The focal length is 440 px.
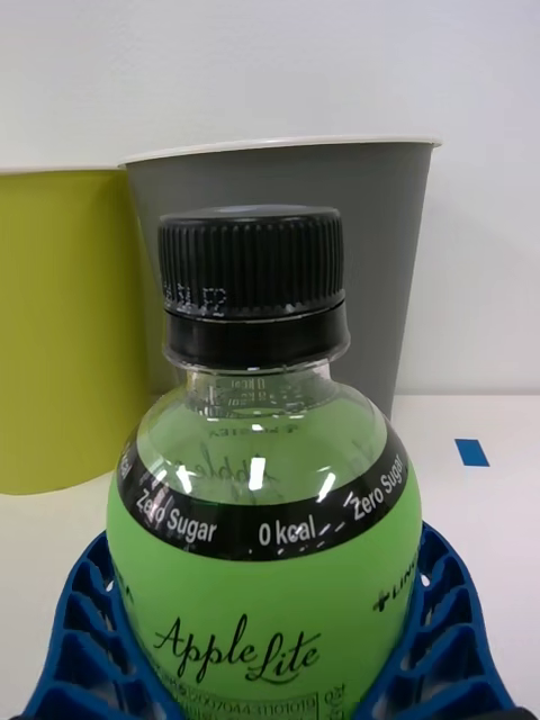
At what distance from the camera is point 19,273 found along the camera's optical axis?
269mm

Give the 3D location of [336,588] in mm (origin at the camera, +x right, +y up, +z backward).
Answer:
(13, -40, -78)

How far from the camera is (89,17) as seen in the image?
359mm

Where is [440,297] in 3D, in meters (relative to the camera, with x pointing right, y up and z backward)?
(0.166, 0.063, -0.419)

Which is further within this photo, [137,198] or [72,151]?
[72,151]

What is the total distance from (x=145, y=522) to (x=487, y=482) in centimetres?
30.8

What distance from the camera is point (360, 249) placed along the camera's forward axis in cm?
23.6

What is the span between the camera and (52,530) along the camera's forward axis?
11.80 inches

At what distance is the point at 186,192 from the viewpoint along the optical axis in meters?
0.223

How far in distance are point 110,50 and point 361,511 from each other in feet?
1.422

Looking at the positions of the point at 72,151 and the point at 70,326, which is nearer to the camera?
the point at 70,326

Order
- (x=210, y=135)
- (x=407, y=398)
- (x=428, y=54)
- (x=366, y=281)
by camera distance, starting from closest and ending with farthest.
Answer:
(x=366, y=281)
(x=428, y=54)
(x=210, y=135)
(x=407, y=398)

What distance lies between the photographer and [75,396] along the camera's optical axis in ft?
1.048

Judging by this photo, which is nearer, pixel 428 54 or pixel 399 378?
pixel 428 54

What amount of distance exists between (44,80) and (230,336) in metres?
0.431

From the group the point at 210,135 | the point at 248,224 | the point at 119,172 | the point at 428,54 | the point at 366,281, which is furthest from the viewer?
the point at 210,135

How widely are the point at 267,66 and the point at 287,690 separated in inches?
16.17

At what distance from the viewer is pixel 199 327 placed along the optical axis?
8.0 cm

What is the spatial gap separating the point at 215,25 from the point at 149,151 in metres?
0.113

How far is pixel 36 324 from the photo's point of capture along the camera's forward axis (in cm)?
28.7

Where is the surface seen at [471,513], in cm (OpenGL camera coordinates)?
(13.8, -10.0, -29.3)

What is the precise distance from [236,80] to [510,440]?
0.379 meters

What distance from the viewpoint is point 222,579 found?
0.076m
